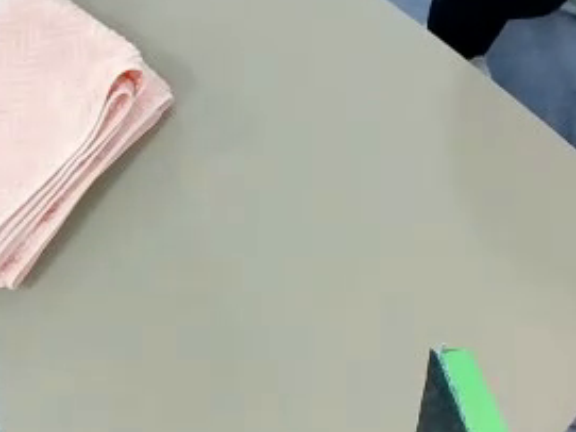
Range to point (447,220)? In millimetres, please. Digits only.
703
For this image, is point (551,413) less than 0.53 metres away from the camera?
no
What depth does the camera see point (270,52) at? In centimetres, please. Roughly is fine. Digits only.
73
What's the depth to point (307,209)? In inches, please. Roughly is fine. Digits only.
28
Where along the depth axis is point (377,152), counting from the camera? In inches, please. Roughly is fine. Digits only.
28
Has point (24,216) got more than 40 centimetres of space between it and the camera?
yes
